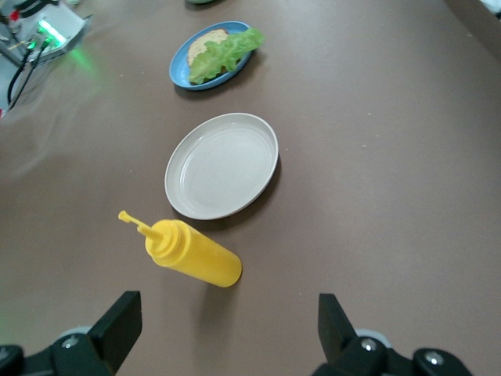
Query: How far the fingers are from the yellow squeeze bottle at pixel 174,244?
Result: It measures 13.6cm.
